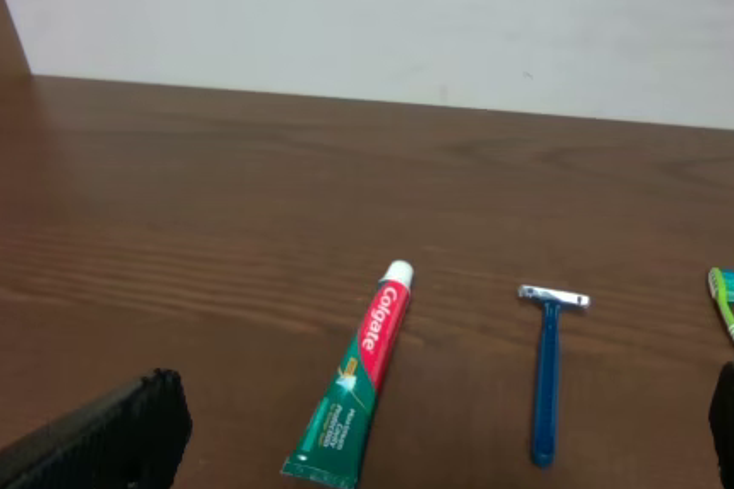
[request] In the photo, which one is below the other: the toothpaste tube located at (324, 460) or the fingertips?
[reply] In the photo, the toothpaste tube located at (324, 460) is below the fingertips.
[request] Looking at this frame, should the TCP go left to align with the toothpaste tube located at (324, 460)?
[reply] yes
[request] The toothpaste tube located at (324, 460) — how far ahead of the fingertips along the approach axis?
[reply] Roughly 10 centimetres ahead of the tips.
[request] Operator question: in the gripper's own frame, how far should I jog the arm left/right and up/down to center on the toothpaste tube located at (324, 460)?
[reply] Move 5 centimetres to the left and 15 centimetres down.
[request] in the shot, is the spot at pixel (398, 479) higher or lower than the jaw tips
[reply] The spot at pixel (398, 479) is lower in the shot.
